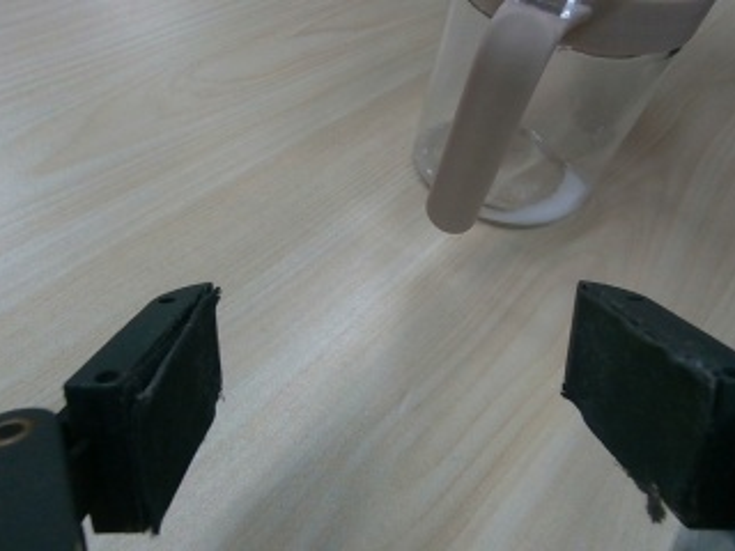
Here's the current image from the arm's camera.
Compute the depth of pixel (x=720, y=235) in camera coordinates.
22 cm
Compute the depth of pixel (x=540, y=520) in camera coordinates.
14 cm
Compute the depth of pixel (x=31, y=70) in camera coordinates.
23 cm
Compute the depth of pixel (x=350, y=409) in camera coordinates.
15 cm
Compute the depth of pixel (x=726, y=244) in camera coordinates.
22 cm
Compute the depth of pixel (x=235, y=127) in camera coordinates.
22 cm
